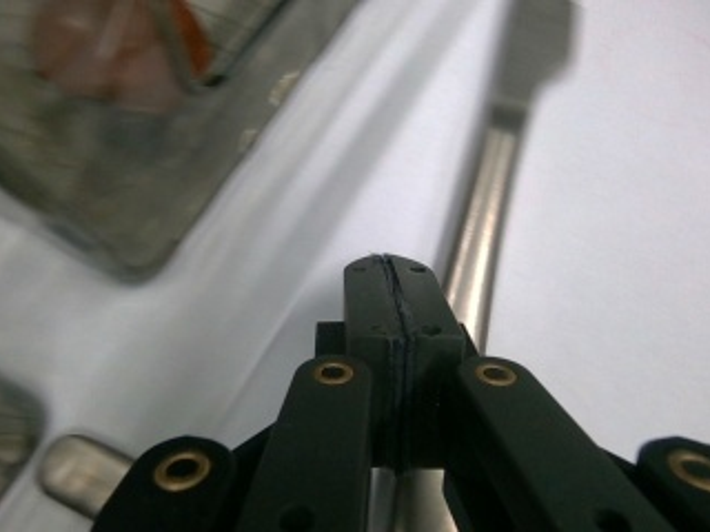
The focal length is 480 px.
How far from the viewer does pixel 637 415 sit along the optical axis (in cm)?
10.9

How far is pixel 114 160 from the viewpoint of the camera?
3.21 inches

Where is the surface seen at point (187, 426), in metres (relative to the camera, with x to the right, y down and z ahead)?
(-0.036, 0.035, 0.103)

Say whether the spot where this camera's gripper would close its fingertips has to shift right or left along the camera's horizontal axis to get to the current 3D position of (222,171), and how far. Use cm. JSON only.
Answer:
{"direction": "left", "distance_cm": 3.9}

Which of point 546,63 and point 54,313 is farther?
point 546,63

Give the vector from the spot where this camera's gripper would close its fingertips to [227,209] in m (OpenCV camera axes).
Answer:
(-0.039, -0.022, 0.009)

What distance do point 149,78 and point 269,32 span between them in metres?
0.04

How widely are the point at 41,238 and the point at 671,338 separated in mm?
155

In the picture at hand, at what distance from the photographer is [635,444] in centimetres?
10.6

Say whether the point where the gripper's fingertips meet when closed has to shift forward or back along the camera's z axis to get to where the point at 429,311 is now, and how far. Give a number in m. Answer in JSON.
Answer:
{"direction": "back", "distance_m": 0.034}

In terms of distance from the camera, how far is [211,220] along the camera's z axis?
0.400 feet

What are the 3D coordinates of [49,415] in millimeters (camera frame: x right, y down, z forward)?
(-67, 33, 103)

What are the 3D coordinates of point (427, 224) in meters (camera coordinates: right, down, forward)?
(0.018, -0.011, 0.124)

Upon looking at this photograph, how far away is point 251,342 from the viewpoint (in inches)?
4.38

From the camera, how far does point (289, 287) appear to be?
0.382 ft

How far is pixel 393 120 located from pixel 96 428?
0.350 feet

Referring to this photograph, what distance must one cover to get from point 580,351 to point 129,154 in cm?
10.5

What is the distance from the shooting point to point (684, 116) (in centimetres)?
14.0

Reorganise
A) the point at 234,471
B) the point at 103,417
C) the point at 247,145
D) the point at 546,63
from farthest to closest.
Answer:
the point at 546,63 > the point at 247,145 > the point at 103,417 > the point at 234,471

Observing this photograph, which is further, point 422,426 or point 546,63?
point 546,63

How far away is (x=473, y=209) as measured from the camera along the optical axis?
0.13 metres

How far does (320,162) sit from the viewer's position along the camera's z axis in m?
0.13

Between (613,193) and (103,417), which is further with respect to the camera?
(613,193)

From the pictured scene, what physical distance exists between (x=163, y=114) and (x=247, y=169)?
0.134 ft

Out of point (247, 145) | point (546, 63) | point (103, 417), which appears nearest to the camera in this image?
point (103, 417)

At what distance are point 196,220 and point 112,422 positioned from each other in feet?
0.16

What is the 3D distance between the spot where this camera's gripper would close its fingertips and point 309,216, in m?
0.03
